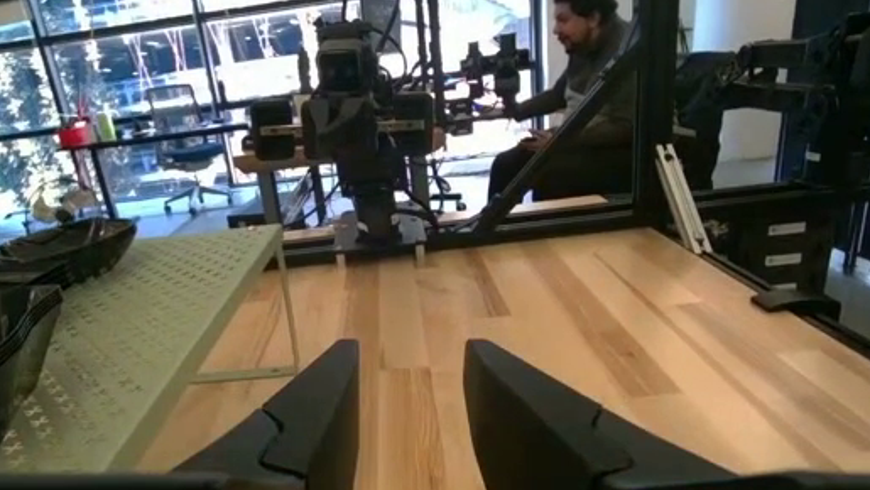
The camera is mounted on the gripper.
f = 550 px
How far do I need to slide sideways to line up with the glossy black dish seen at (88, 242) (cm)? 19.6 cm to the left
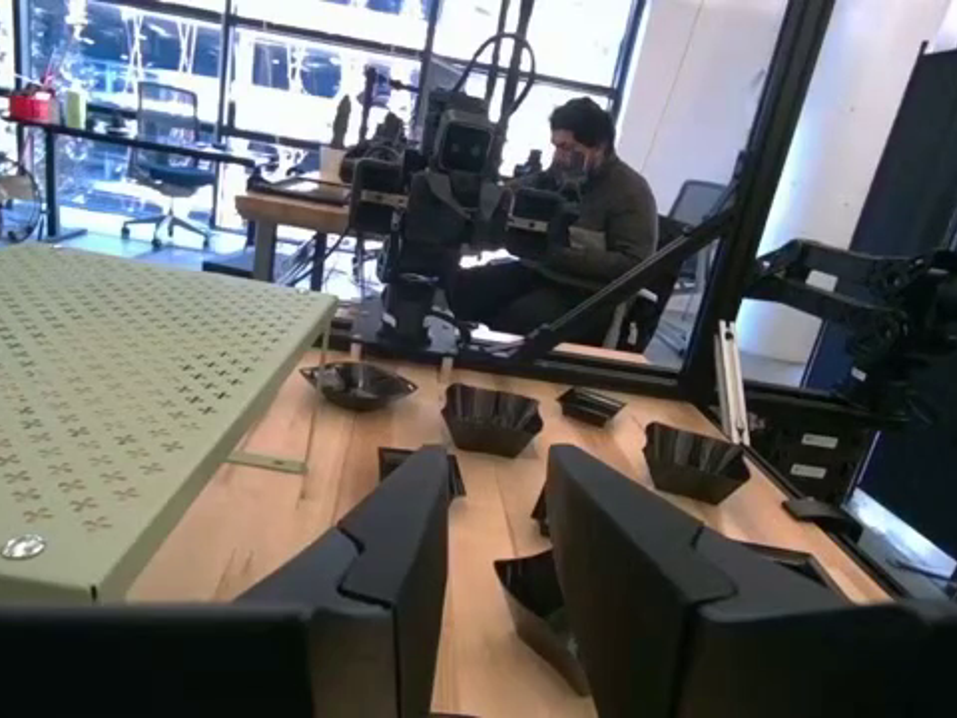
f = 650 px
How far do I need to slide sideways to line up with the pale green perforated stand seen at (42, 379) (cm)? 16.5 cm to the left
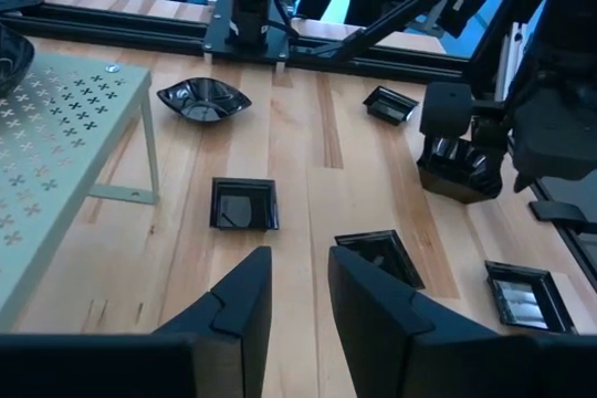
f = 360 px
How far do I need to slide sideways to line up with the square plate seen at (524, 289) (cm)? 22.1 cm to the right
